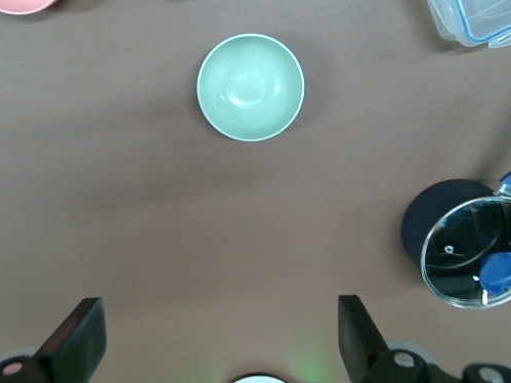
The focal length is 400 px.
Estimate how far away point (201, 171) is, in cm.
58.5
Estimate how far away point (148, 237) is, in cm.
61.4
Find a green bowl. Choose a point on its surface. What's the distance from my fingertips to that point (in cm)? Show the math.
Where the fingertips would meet: at (223, 301), depth ≈ 16.4 cm
Green bowl: at (250, 83), depth ≈ 54.7 cm
Forward = object depth - fingertip depth = 54.7 - 16.4 = 38.3 cm
Right of the fingertips ≈ 1.2 cm
Down from the fingertips ≈ -16.1 cm
Total distance = √(forward² + right² + down²) = √(38.3² + 1.2² + (-16.1)²) = 41.6 cm
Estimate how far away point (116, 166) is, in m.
0.58
